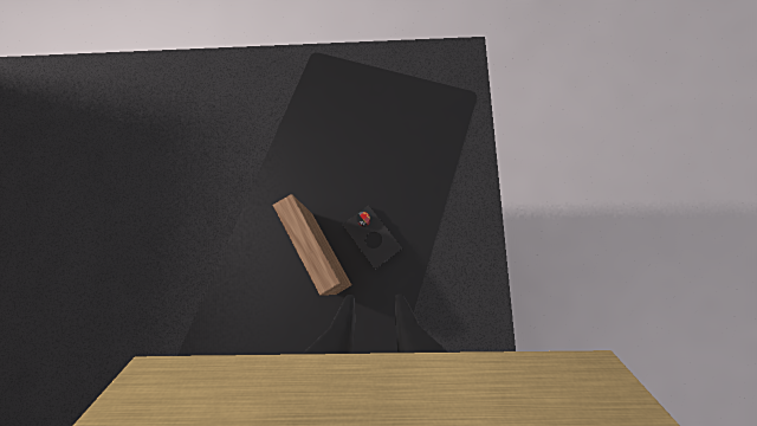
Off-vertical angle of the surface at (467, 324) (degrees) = 90 degrees
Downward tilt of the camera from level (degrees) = 76 degrees
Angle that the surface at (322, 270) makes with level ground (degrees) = 0 degrees
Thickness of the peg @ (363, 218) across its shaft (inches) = 0.7 in
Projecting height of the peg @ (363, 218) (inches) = 0.5 in
